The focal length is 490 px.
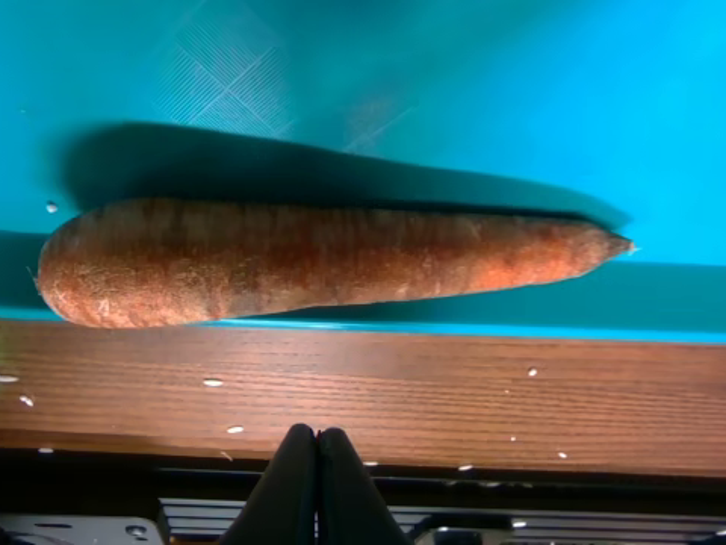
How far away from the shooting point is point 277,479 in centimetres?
6.9

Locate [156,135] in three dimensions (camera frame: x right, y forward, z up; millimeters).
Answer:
(-41, 93, 27)

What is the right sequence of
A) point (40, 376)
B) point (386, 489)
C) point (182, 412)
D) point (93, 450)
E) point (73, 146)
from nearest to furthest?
point (73, 146)
point (40, 376)
point (182, 412)
point (93, 450)
point (386, 489)

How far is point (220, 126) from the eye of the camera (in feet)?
0.304

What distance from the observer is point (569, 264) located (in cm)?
11.1

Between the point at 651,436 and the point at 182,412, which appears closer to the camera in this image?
the point at 182,412

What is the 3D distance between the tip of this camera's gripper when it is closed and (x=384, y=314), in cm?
3.6

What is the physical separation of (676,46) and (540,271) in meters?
0.047

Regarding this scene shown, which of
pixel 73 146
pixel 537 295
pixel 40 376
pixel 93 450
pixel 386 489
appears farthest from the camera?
pixel 386 489

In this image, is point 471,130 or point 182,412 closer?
point 471,130

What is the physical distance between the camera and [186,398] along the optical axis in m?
0.182

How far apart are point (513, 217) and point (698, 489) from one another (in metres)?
0.251

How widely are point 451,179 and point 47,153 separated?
0.275 ft

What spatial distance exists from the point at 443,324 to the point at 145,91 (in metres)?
0.082

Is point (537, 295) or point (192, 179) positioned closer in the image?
point (192, 179)

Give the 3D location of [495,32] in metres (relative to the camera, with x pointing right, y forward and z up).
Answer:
(0.022, 0.084, 0.040)

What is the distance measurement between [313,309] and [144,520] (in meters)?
0.162

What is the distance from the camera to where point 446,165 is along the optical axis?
0.343 ft

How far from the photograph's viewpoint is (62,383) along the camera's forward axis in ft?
0.550

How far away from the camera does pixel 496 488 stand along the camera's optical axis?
256 mm

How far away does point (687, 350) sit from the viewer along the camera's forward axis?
17.3cm

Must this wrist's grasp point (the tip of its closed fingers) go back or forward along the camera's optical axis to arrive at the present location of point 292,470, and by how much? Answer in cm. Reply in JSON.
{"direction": "back", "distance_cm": 2.2}

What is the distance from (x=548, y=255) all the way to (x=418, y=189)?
3.1cm

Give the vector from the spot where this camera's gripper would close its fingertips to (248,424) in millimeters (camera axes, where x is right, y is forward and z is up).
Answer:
(-38, 106, -29)

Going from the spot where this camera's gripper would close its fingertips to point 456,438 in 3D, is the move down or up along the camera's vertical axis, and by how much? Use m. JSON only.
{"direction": "down", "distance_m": 0.039}

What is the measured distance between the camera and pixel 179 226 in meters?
0.091

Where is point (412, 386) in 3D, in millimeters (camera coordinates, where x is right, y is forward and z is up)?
(18, 182, -42)
